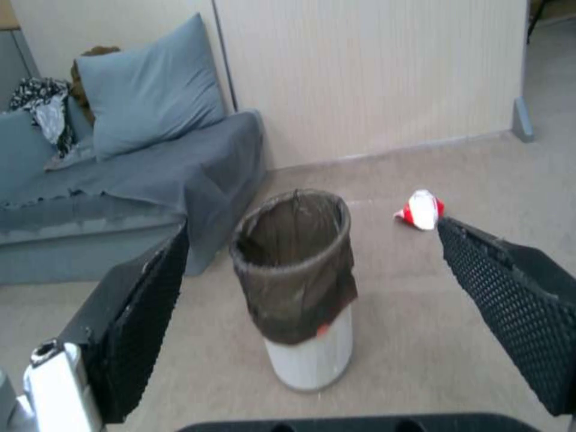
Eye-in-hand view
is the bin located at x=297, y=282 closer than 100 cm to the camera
Yes
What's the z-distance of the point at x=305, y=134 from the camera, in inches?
Around 61 in
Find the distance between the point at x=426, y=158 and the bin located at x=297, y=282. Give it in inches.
Around 40 in
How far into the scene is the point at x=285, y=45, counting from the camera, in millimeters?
Around 1386 mm
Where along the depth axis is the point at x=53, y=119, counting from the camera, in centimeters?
Around 155 cm
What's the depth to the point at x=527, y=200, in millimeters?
Around 864 mm
